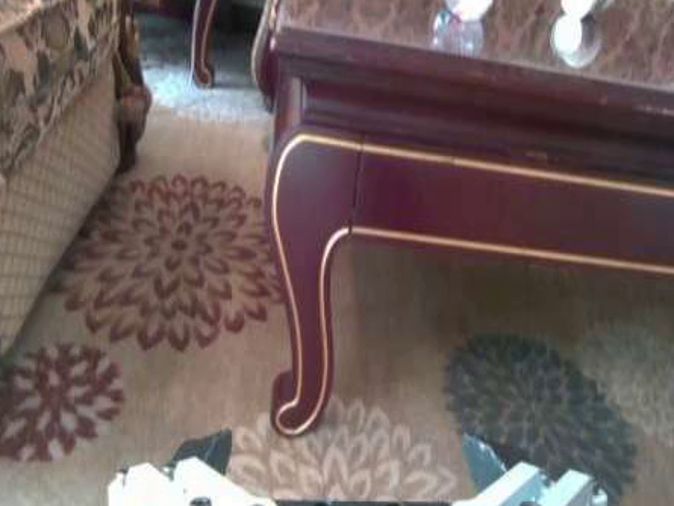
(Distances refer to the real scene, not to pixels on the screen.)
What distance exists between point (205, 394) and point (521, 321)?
0.75 meters

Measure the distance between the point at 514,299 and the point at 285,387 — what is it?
682 millimetres

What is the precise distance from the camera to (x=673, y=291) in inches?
53.68

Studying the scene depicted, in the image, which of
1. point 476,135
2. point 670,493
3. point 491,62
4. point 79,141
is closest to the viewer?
point 491,62

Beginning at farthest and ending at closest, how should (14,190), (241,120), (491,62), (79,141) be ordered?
(241,120), (79,141), (14,190), (491,62)

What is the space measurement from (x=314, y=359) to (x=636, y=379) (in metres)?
0.77

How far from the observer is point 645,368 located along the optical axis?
113.1 cm

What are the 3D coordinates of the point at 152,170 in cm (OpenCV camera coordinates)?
(-53.3, -17.8, 140.5)

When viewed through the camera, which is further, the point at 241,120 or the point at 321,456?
the point at 241,120

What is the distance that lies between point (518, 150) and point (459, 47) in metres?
0.14

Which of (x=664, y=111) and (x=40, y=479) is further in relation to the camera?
(x=40, y=479)

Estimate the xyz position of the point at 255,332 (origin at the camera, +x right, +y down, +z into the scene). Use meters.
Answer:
(-0.173, 0.125, 1.026)

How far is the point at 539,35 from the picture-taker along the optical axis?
0.73m

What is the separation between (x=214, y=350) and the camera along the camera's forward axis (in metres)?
0.97

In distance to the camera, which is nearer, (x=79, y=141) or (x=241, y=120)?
(x=79, y=141)

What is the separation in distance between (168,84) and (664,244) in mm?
1653

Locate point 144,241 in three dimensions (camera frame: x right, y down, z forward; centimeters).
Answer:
(-46.7, -2.1, 117.7)

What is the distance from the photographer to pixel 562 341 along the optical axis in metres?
1.16

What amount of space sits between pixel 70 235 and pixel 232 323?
1.255 feet

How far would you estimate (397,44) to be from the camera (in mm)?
581

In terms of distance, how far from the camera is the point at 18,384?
838 mm

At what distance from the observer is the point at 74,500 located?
0.71m

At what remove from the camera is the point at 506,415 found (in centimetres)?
97.1
